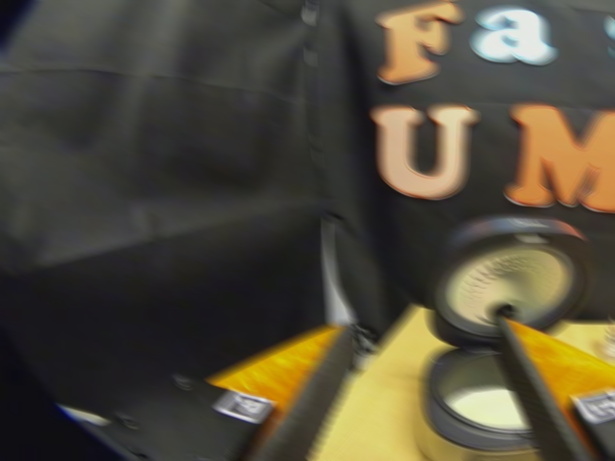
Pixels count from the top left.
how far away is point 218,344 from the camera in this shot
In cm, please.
76cm.
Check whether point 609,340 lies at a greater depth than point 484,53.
No.
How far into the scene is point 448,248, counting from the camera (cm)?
31cm.
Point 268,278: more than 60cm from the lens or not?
Yes.
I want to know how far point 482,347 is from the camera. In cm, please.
38cm.
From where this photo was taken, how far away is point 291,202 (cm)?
94cm.
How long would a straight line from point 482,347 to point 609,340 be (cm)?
38cm.
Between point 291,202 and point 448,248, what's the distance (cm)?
67cm.
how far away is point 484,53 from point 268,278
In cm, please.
94cm.
